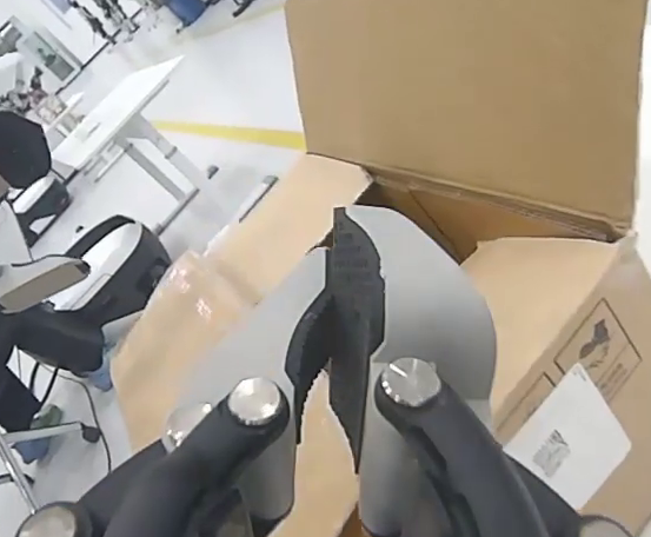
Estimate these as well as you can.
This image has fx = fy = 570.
(1) What is the direct line distance between the spot at (252, 290) and the spot at (615, 153)?
(a) 14.0 centimetres
(b) 24.0 centimetres
Solution: (b)
(2) Distance of the spot at (294, 197) relative to the spot at (419, 310)?
(a) 7.4 centimetres
(b) 33.4 centimetres
(c) 15.7 centimetres
Solution: (b)
(3) Depth ordering question: the spot at (252, 290) in front of the spot at (419, 310) relative to the camera?
(a) No
(b) Yes
Solution: (a)
